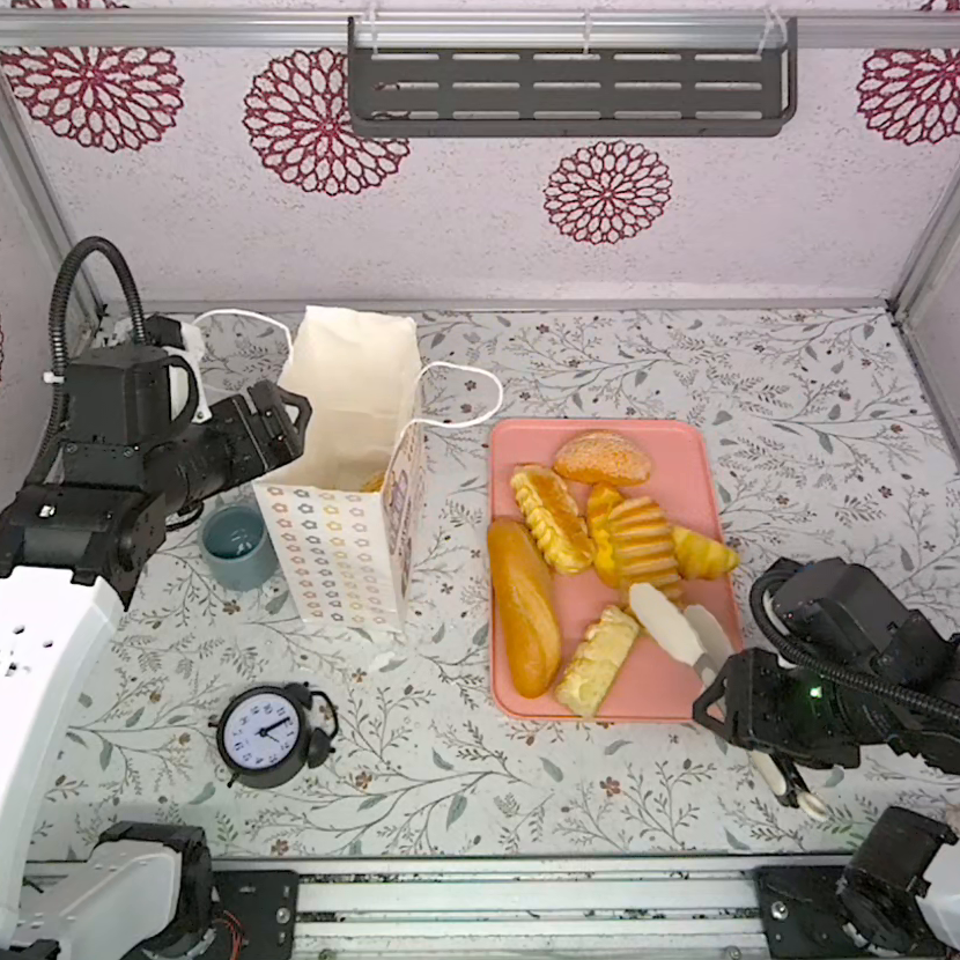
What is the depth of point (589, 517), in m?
0.990
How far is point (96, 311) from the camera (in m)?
1.261
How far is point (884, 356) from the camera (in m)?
1.182
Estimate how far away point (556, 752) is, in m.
0.853
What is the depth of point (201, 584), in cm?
96.6
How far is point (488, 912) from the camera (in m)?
0.771
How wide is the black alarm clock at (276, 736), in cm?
11.0
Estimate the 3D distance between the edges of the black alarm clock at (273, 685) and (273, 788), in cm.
9.3
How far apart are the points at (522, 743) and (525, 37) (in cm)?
74.2
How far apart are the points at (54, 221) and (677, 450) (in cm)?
86.2
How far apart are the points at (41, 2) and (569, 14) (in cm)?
57.6
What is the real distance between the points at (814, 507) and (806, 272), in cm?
39.0
